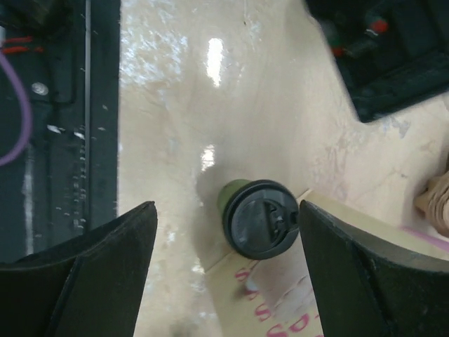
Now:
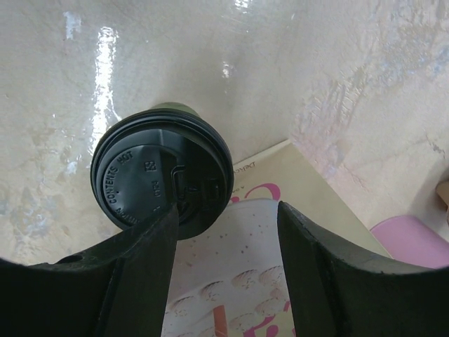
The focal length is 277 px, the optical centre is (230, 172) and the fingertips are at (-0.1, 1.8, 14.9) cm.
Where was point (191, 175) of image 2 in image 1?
[280, 213]
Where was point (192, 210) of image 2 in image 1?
[282, 234]
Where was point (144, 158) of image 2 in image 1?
[256, 207]
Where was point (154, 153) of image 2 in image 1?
[260, 203]
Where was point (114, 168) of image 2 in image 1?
[241, 216]
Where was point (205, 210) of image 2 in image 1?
[291, 232]
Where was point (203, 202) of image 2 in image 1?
[289, 227]
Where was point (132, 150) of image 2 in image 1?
[250, 204]
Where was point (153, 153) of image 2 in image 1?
[260, 204]
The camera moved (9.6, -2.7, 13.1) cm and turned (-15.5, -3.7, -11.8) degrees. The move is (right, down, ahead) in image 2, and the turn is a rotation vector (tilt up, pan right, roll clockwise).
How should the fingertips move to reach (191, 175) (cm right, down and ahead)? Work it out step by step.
In image 1: (280, 213)
Lens distortion: small
Without the rotation = (280, 213) rotated by (15.5, 3.7, 11.8) degrees = (296, 149)
Parallax in x = 296 - 191 = 105 px
Pixels from centre = 296 - 230 = 66 px
Depth = (focal length × move right - pixels from centre × move ahead) / parallax = (277 × 9.6 - 66 × 13.1) / 105 = (2659.2 - 864.6) / 105 = 1794.6 / 105 = 17.1 cm
Right of the camera = (x - centre x) × depth / focal length = (191 - 230) × 17.1 / 277 = -2.4 cm
Down from the camera = (y - centre y) × depth / focal length = (175 - 172) × 17.1 / 277 = 0.2 cm
From the fingertips = (right, down, depth) - fingertips = (-2.4, 0.2, 17.1) - (-0.1, 1.8, 14.9) = (-2.3, -1.6, 2.2) cm
Between the fingers? no
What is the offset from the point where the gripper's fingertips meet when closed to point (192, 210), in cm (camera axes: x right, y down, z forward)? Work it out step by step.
In image 1: (282, 234)
Lens distortion: small
Without the rotation = (282, 234) rotated by (15.5, 3.7, 11.8) degrees = (293, 170)
Parallax in x = 293 - 192 = 101 px
Pixels from centre = 293 - 230 = 63 px
Depth = (focal length × move right - pixels from centre × move ahead) / parallax = (277 × 9.6 - 63 × 13.1) / 101 = (2659.2 - 825.3) / 101 = 1833.9 / 101 = 18.2 cm
Right of the camera = (x - centre x) × depth / focal length = (192 - 230) × 18.2 / 277 = -2.5 cm
Down from the camera = (y - centre y) × depth / focal length = (210 - 172) × 18.2 / 277 = 2.5 cm
From the fingertips = (right, down, depth) - fingertips = (-2.5, 2.5, 18.2) - (-0.1, 1.8, 14.9) = (-2.4, 0.7, 3.3) cm
Between the fingers? no
